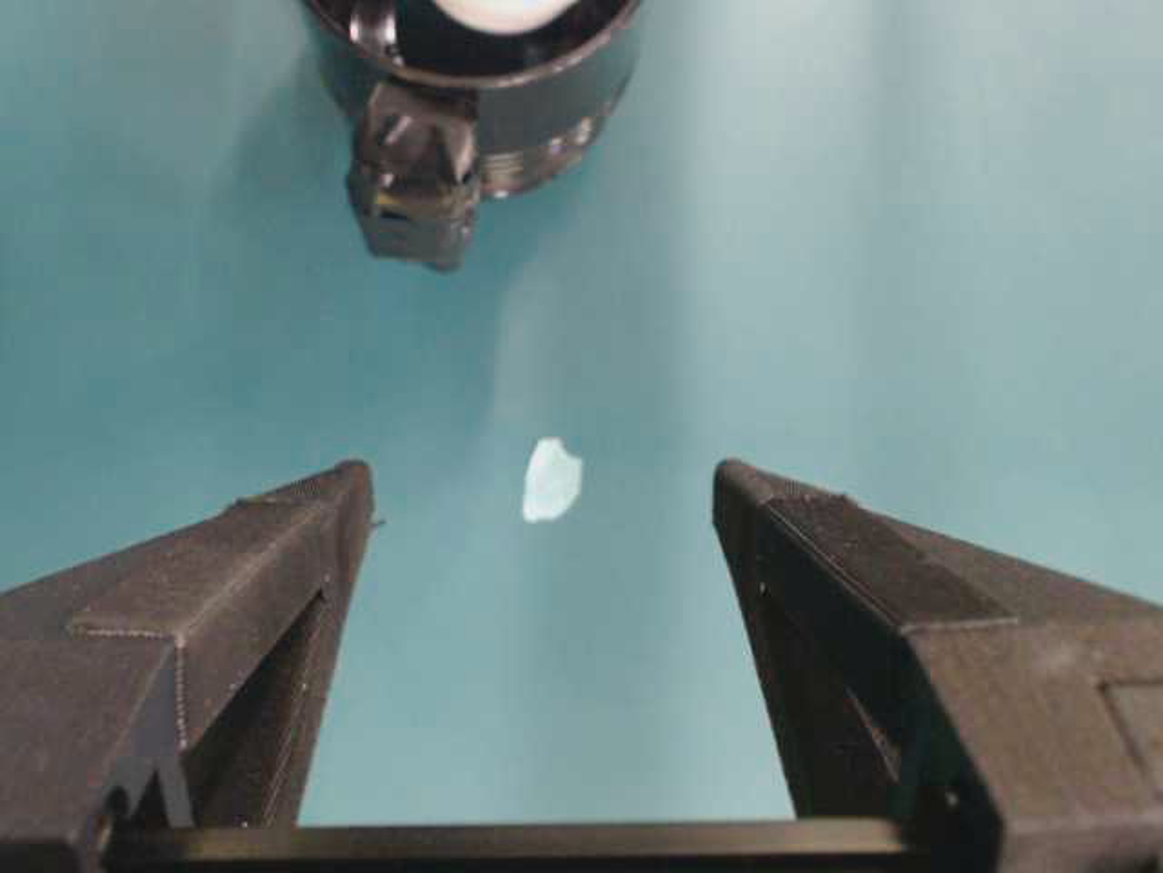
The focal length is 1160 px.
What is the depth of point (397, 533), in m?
0.254
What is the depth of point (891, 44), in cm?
27.9
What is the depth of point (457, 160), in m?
0.199
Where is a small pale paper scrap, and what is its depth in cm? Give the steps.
Position in the image: (551, 479)
Edge pixels: (553, 437), (553, 521)
Size in the image = 521 − 437 = 84 px
Physical size ≈ 1.9 cm
Distance from the camera = focal length × physical size / size in the image = 1160 × 1.9 / 84 = 26.2 cm
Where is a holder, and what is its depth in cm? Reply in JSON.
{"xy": [491, 110], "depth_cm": 21.3}
